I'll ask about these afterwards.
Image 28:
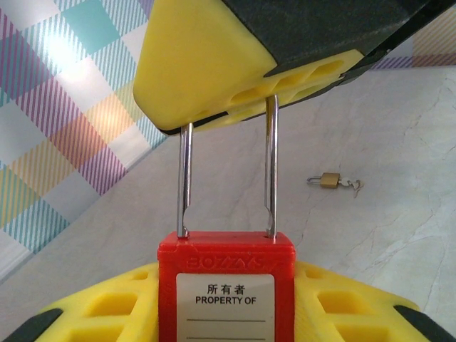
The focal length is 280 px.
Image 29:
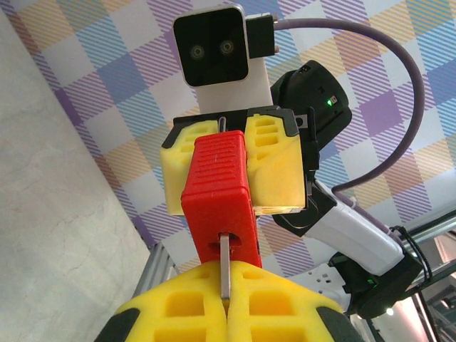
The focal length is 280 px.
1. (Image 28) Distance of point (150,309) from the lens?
about 6.3 cm
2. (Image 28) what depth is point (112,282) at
about 7.6 cm
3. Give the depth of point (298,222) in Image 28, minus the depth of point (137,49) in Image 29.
-24.9 cm
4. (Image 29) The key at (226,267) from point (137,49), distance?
about 66.9 cm
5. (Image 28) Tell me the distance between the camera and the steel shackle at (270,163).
about 8.8 cm
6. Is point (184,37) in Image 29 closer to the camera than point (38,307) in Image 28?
yes
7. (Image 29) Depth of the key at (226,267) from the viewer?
about 7.5 cm
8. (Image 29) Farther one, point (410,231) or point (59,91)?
point (410,231)
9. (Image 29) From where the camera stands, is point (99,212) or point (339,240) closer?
point (339,240)
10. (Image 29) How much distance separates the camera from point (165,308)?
about 6.6 cm
